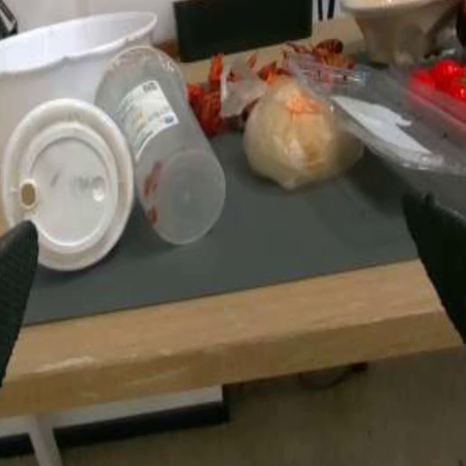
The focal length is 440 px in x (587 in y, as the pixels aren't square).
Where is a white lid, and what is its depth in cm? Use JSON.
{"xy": [67, 182], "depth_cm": 29.1}
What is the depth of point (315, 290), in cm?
25.9
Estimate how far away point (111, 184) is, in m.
0.299
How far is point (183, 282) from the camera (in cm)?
28.6
